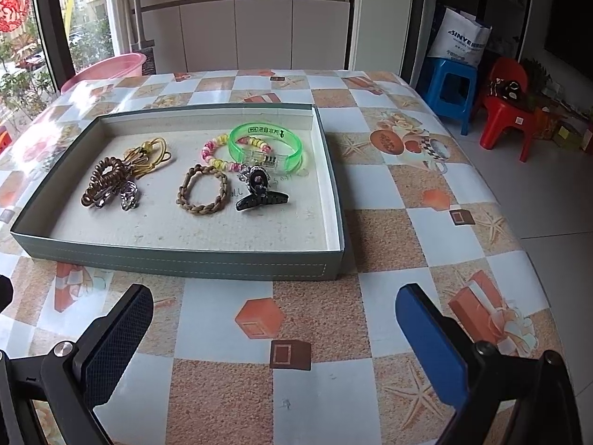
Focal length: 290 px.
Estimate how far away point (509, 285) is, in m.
0.180
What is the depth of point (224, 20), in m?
1.239
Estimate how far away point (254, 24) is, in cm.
125.8
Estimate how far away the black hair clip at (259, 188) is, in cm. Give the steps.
Actual size ≈ 3.4 cm
Edges: (256, 166), (262, 205)
Apparent size = sqrt((262 - 256)^2 + (205 - 166)^2) = 39 px
Depth = focal length * actual size / apparent size = 290 * 3.4 / 39 = 25.3 cm
